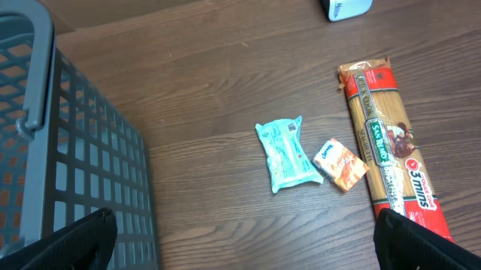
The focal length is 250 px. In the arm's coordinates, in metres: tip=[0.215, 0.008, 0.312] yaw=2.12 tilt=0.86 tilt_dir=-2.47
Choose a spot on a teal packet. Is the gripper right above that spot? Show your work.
Teal packet: at (293, 171)
Where the gripper would land: (269, 232)
Offset right in the image ~ 0.043 m
Offset up in the image ~ 0.091 m
Image right, in the arm's axes = (cos(yaw), sin(yaw)) = (cos(2.12), sin(2.12)) = (-0.522, 0.853)
Image up, in the arm's axes = (-sin(yaw), cos(yaw)) = (-0.853, -0.522)
Move = offset right * image right + offset up * image up = 0.043 * (-0.522, 0.853) + 0.091 * (-0.853, -0.522) = (-0.100, -0.011) m
Goal = tip + move = (0.215, 0.008) + (-0.100, -0.011) = (0.115, -0.003) m
Length of the move = sqrt((-0.100)**2 + (-0.011)**2) = 0.101 m
Lined up (within 0.02 m)? 0.101 >= 0.02, so no
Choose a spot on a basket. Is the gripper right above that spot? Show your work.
Basket: at (74, 160)
Where the gripper would land: (269, 232)
Offset right in the image ~ -0.180 m
Offset up in the image ~ 0.061 m
Image right, in the arm's axes = (cos(yaw), sin(yaw)) = (cos(2.12), sin(2.12)) = (-0.522, 0.853)
Image up, in the arm's axes = (-sin(yaw), cos(yaw)) = (-0.853, -0.522)
Move = offset right * image right + offset up * image up = -0.180 * (-0.522, 0.853) + 0.061 * (-0.853, -0.522) = (0.042, -0.185) m
Goal = tip + move = (0.215, 0.008) + (0.042, -0.185) = (0.257, -0.177) m
Length of the move = sqrt(0.042**2 + (-0.185)**2) = 0.190 m
Lined up (within 0.02 m)? 0.190 >= 0.02, so no
